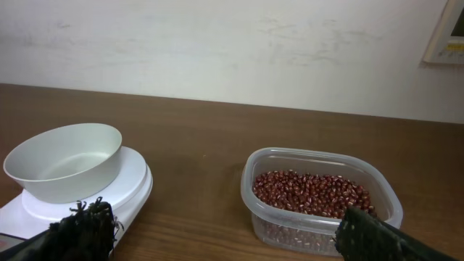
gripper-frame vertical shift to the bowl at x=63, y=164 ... Down: 10.3 cm.
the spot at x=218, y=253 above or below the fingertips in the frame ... Below.
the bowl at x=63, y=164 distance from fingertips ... 31.8 cm.
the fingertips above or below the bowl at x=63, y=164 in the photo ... Below.
